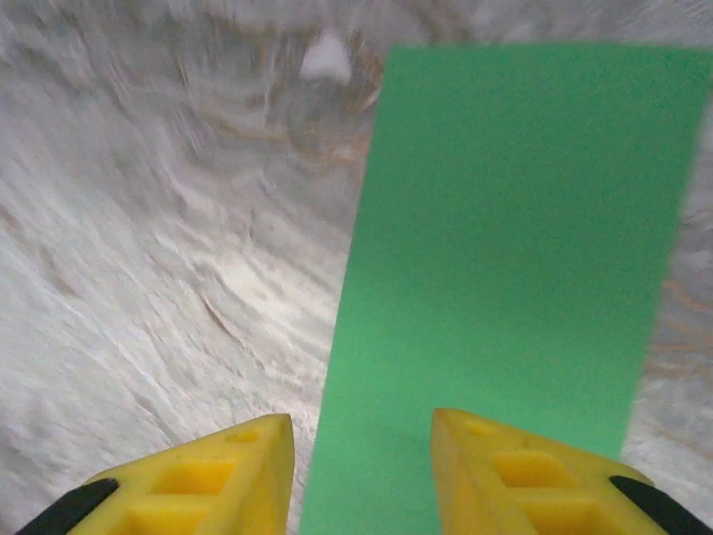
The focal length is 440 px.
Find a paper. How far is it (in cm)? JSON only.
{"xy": [530, 166], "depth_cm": 14.0}
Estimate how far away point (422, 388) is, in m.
0.153
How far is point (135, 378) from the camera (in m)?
0.199
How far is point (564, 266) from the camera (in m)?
0.137
